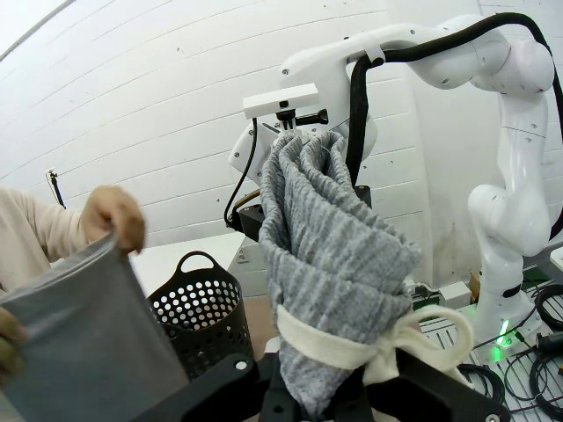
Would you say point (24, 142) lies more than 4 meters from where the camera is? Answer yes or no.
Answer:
No.
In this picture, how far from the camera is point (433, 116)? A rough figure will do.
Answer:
1.5 meters.
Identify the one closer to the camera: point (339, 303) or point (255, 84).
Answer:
Point (339, 303).
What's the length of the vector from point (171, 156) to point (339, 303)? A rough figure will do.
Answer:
1.8 meters.
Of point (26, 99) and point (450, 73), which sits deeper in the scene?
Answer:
Point (26, 99).
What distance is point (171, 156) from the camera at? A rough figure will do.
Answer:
1.8 meters.
